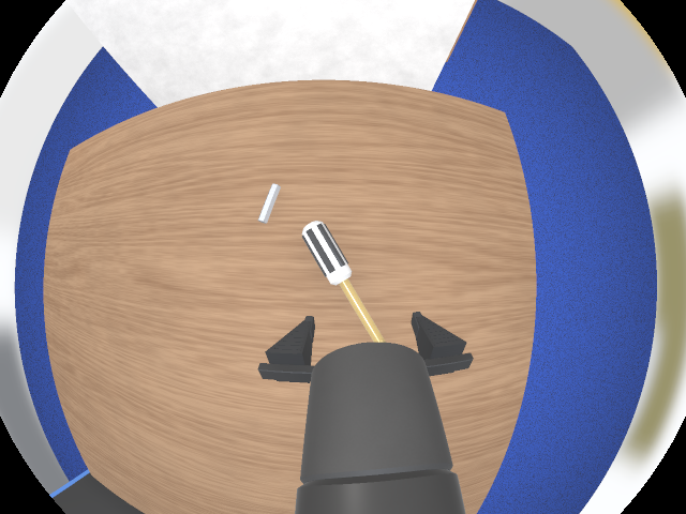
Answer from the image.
(1) The surface at (250, 169) from the screwdriver @ (337, 270), distance? Answer in mm.
Solution: About 131 millimeters
(2) The surface at (532, 129) from the surface at (138, 276), distance? Answer in mm.
Solution: About 2040 millimeters
(3) The surface at (590, 262) from the surface at (300, 94), distance? Answer in mm.
Solution: About 1994 millimeters
(4) The surface at (552, 254) from the surface at (388, 265), distance? Answer in mm.
Solution: About 1446 millimeters
(5) The screwdriver @ (337, 270) — depth? Answer in mm.
Solution: About 178 millimeters
(6) Which is further off, the surface at (250, 169) or the surface at (532, 129)?
Solution: The surface at (532, 129)
(7) Which is at a greater distance from the camera, the surface at (590, 262) or the surface at (300, 94)?
Solution: The surface at (590, 262)
(8) Is it more than 2000 millimeters from the camera to the surface at (552, 254)? Reply YES or NO.
Solution: NO
